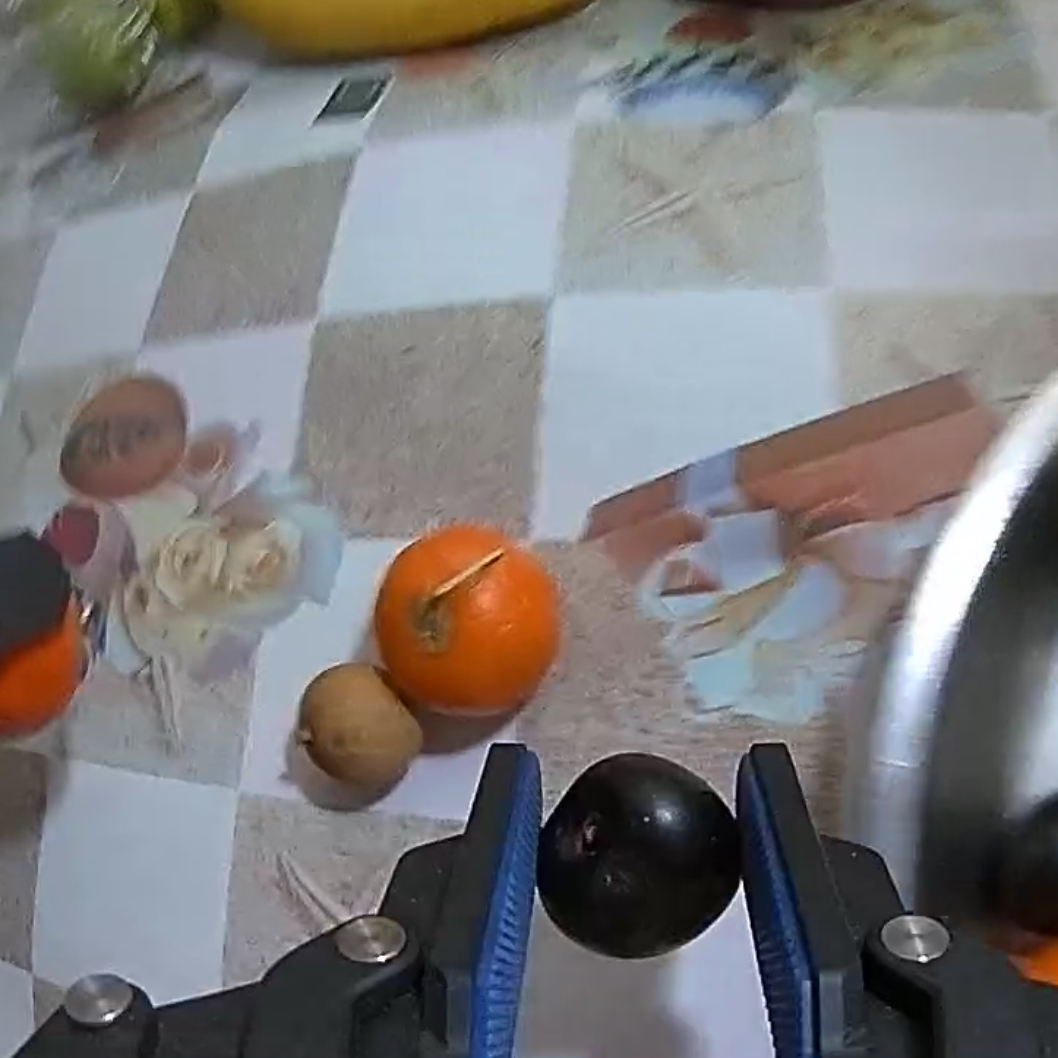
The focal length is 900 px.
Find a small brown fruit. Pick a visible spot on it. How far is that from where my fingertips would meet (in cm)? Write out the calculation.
Where the fingertips would meet: at (635, 788), depth ≈ 12.9 cm
Small brown fruit: at (359, 733), depth ≈ 16.6 cm
Forward = object depth - fingertip depth = 16.6 - 12.9 = 3.7 cm
Right of the fingertips ≈ -5.3 cm
Down from the fingertips ≈ 0.1 cm
Total distance = √(forward² + right² + down²) = √(3.7² + (-5.3)² + 0.1²) = 6.5 cm
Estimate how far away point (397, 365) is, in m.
0.217
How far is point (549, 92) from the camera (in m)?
0.241
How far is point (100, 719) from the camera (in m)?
0.204
